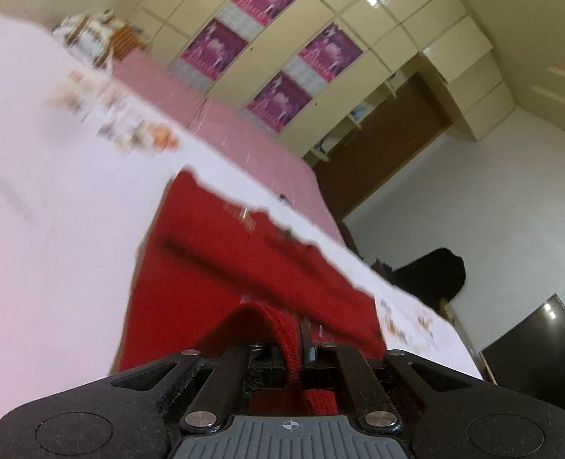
| distance camera to the spot at [250, 261] | 383 mm |
| distant one of the spot at [362, 139], the spot at [65, 376] | the spot at [362, 139] |
| camera range to the spot at [330, 170] | 3603 mm |
| d(the spot at [65, 376], the spot at [357, 267]) | 635 mm |
